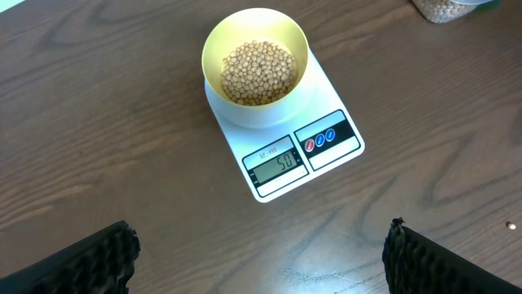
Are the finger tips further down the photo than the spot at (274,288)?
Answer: No.
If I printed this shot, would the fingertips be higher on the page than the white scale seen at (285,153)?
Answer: No.
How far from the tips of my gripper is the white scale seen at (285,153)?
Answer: Estimated at 0.236 m.
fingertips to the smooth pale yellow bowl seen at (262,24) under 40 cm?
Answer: yes
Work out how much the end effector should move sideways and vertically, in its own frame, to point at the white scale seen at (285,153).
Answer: It's 0.029 m right and 0.080 m down in the gripper's frame.
